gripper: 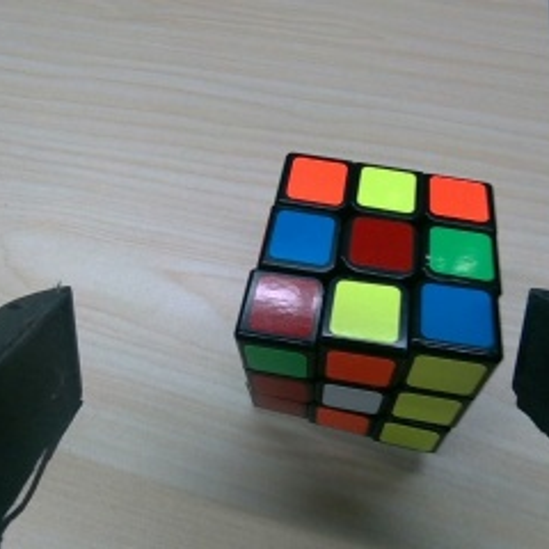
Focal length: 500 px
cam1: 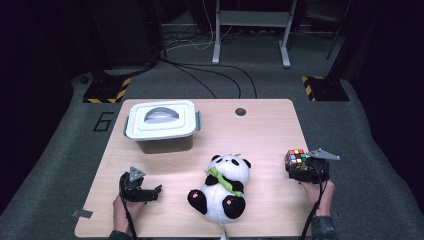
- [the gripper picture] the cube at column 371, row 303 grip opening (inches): 2
